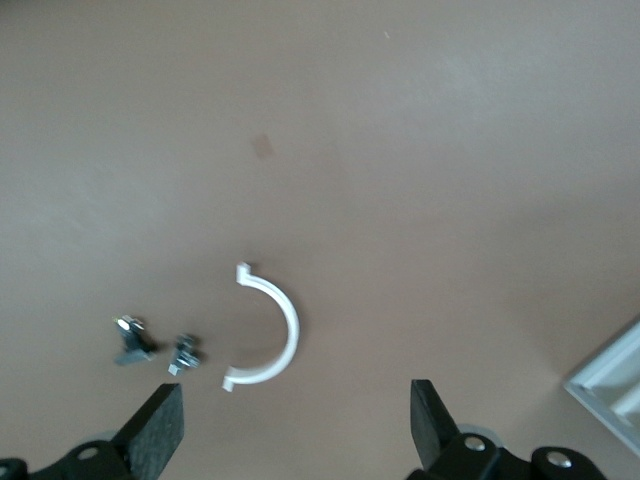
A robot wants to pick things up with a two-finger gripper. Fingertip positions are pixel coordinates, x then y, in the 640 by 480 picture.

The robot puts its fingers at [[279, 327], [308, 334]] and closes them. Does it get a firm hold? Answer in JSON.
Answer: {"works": true}

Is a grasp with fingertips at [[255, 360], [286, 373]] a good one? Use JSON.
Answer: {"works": false, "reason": "off_balance"}

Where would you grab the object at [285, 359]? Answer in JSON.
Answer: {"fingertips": [[281, 337], [305, 341]]}

